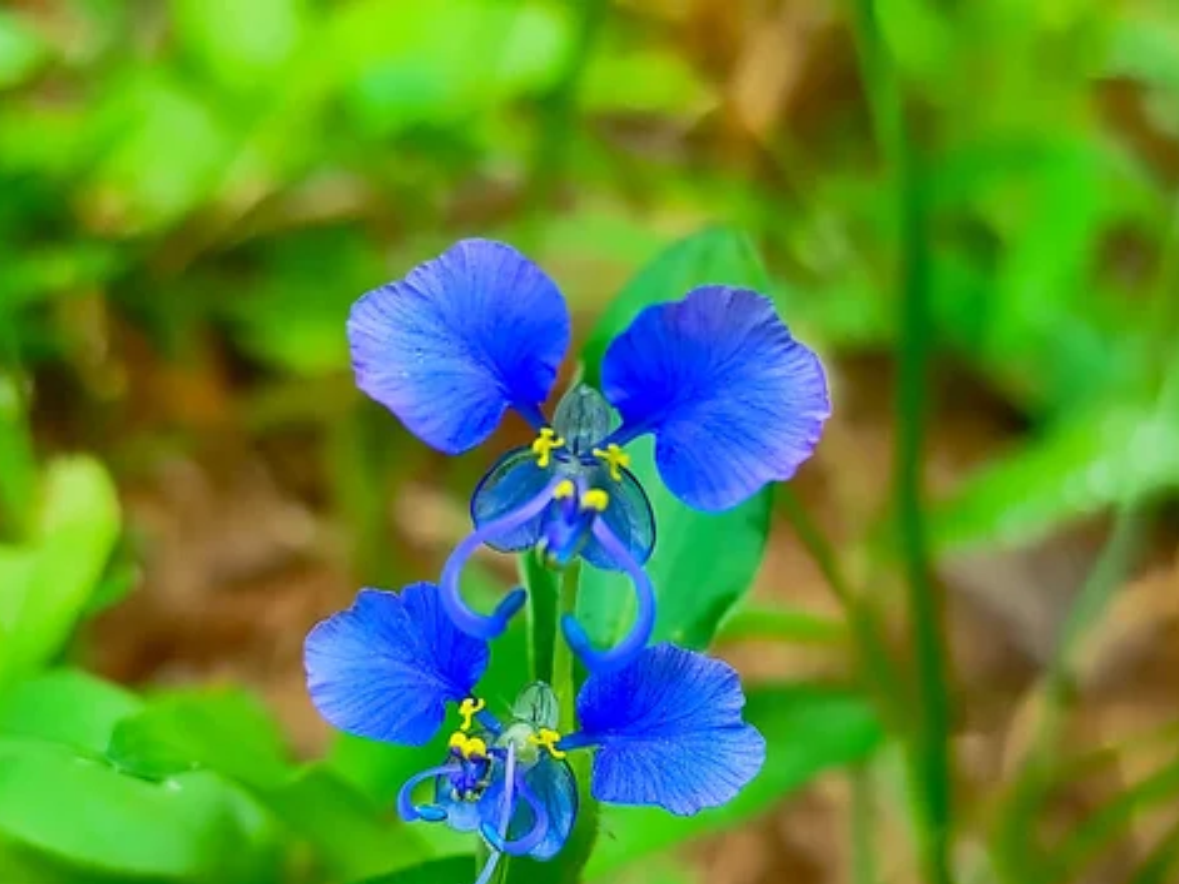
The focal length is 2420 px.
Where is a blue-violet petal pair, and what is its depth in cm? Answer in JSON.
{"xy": [581, 457], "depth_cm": 13.0}
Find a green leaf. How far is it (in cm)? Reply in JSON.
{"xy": [674, 522], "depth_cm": 15.7}
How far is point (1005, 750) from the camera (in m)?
0.232
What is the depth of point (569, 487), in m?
0.128
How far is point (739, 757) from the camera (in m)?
0.124
